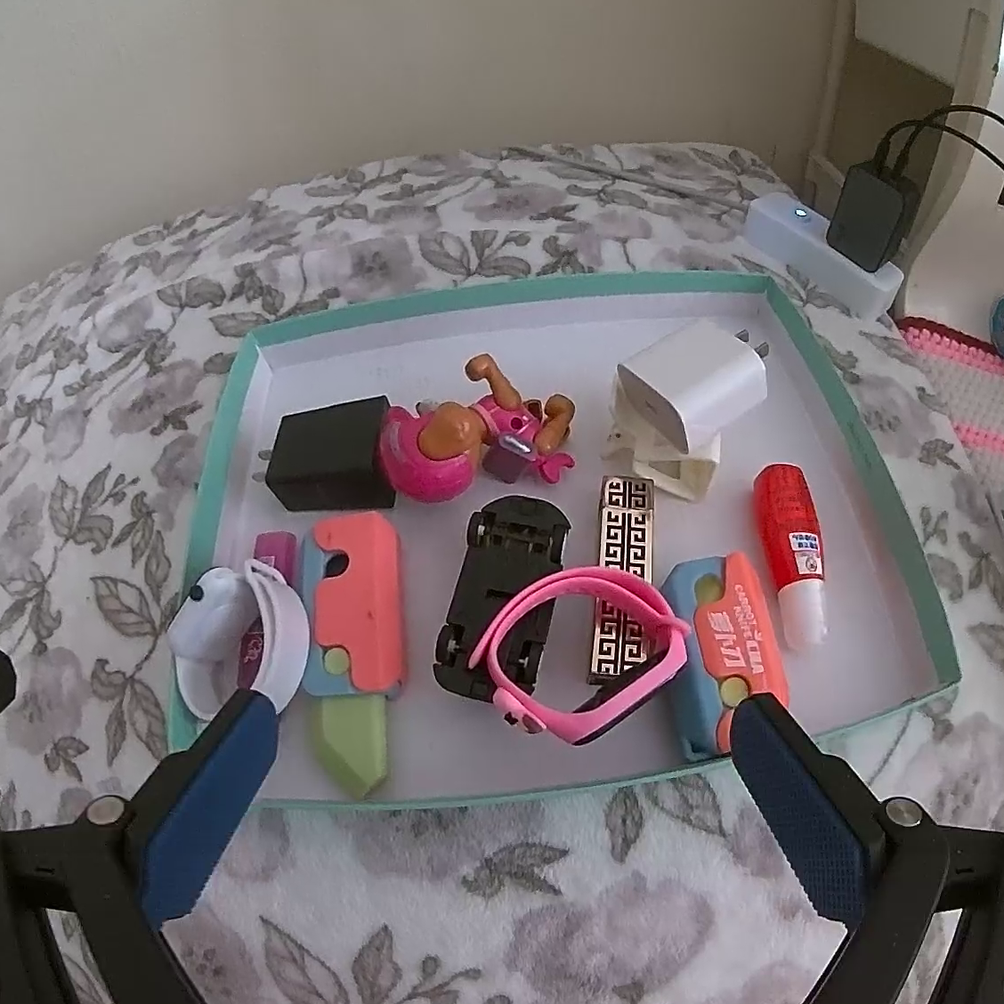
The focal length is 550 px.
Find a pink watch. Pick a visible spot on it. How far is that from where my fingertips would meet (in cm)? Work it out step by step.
Where the fingertips would meet: at (503, 684), depth ~ 12.9 cm
Pink watch: at (625, 591), depth ~ 16.7 cm
Forward = object depth - fingertip depth = 16.7 - 12.9 = 3.8 cm
Right of the fingertips ~ 3.8 cm
Down from the fingertips ~ -1.9 cm
Distance = sqrt(forward**2 + right**2 + down**2) = sqrt(3.8**2 + 3.8**2 + (-1.9)**2) = 5.7 cm
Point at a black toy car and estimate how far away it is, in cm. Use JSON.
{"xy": [516, 538], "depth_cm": 19.1}
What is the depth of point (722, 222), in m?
0.331
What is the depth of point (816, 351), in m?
0.229
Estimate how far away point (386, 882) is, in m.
0.161
